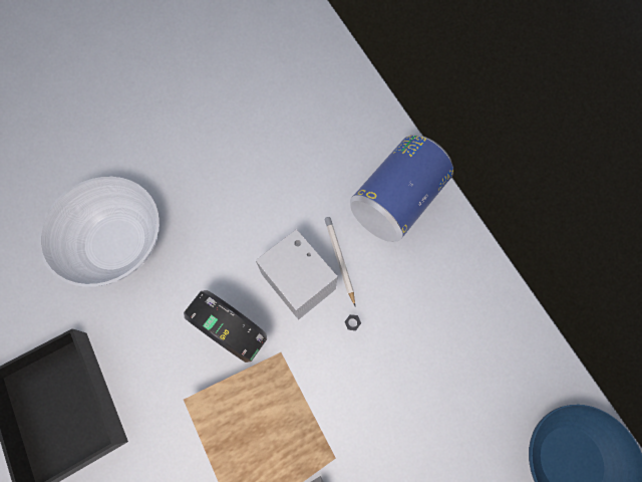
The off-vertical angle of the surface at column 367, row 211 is 0 degrees.
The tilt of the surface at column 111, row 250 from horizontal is 0 degrees.
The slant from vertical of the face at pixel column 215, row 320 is 90 degrees.
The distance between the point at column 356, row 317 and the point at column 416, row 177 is 16.9 cm.
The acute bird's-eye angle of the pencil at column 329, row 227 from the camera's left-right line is 74 degrees.
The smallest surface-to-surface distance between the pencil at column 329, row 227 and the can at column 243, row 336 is 10.5 cm.
